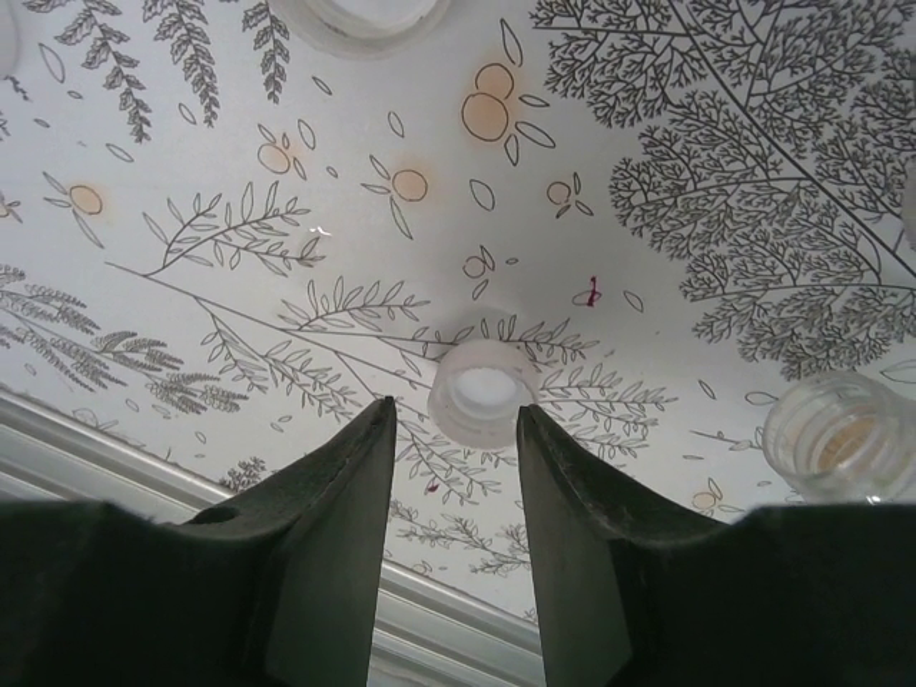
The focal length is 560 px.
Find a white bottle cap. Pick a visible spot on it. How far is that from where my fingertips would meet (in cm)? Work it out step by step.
Where the fingertips would meet: at (454, 413), depth ≈ 14.9 cm
White bottle cap: at (484, 379), depth ≈ 15.7 cm
Ahead = object depth - fingertip depth = 15.7 - 14.9 = 0.8 cm
Right of the fingertips ≈ 0.8 cm
Down from the fingertips ≈ -0.8 cm
Distance = sqrt(ahead^2 + right^2 + down^2) = sqrt(0.8^2 + 0.8^2 + (-0.8)^2) = 1.4 cm
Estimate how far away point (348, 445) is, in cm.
10.9
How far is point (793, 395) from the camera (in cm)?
13.3
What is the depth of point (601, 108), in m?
0.122
